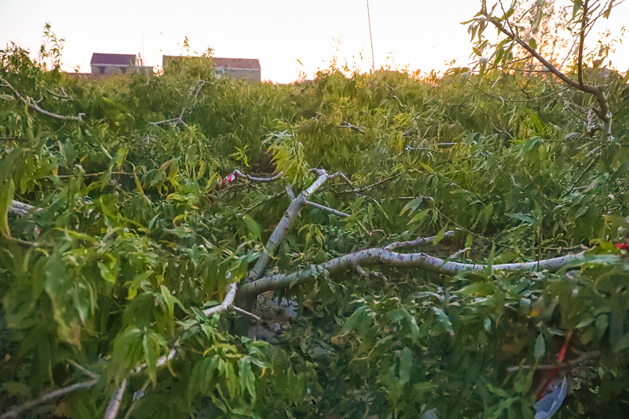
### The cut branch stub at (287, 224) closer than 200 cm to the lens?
no

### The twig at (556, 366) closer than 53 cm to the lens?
no

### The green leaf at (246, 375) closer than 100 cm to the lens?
no

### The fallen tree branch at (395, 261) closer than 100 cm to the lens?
no

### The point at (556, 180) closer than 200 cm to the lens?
no

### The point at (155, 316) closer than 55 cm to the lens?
no

